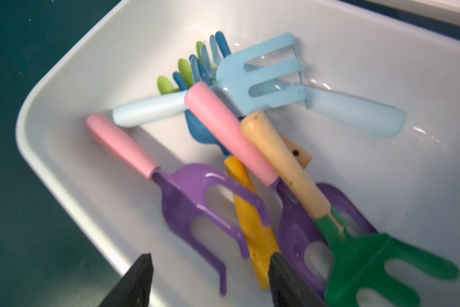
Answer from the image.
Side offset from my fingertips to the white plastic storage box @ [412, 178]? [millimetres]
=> Right: 186 millimetres
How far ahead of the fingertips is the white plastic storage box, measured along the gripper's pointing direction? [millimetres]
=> 90 millimetres
